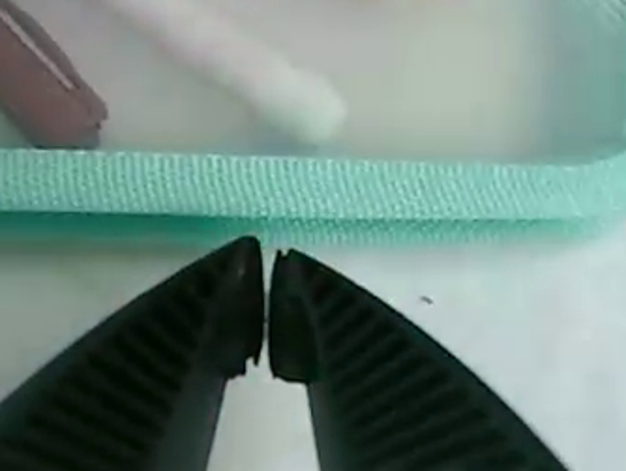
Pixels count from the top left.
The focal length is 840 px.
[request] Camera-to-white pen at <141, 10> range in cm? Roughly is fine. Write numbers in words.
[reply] Sixteen centimetres.
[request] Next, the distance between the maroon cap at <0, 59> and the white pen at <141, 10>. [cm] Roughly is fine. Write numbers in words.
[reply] Three centimetres.
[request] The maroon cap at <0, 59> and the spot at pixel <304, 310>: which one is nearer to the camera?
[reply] The spot at pixel <304, 310>.
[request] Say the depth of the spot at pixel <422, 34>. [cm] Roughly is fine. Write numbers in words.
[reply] Seventeen centimetres.
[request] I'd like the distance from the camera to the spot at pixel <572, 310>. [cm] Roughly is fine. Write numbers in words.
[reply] Seventeen centimetres.
